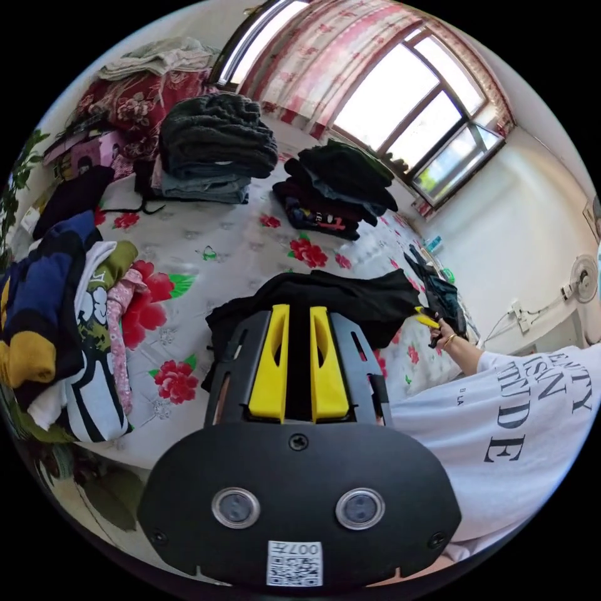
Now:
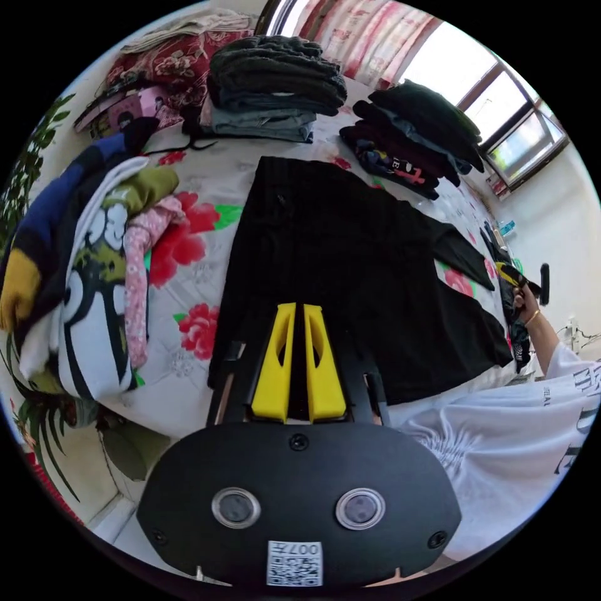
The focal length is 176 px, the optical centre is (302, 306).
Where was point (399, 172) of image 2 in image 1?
[322, 224]
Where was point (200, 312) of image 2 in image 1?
[169, 367]
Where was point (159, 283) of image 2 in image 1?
[133, 346]
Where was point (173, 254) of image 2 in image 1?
[140, 320]
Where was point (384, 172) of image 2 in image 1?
[309, 225]
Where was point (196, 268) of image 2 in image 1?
[161, 332]
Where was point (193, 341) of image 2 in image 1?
[168, 390]
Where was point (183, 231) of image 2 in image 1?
[146, 299]
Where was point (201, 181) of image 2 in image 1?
[155, 249]
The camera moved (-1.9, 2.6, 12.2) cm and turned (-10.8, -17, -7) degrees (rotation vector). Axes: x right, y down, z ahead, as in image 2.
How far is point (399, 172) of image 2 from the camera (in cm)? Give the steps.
Match in image 1: (322, 224)
Lens distortion: too large to triangulate
Depth ≈ 51.0 cm
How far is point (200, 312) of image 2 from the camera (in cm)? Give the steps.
Match in image 1: (169, 367)
Lens distortion: too large to triangulate
Depth ≈ 27.4 cm
